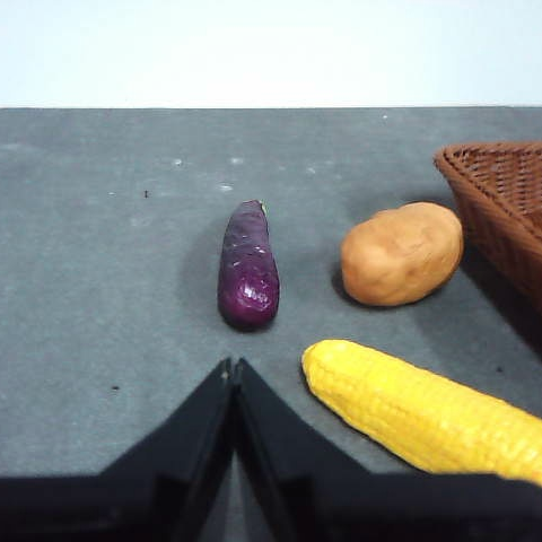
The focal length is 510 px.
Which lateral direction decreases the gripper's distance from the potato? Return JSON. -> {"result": "right"}
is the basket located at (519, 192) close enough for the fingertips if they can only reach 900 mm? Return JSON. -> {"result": true}
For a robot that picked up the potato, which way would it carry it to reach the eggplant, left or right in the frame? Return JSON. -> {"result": "left"}
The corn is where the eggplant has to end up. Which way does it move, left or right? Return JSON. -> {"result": "right"}
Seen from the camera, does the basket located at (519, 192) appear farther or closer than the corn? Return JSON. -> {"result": "farther"}
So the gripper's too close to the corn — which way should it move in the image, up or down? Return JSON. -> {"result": "up"}
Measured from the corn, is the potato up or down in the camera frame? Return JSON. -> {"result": "up"}
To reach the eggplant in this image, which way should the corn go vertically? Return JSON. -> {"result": "up"}
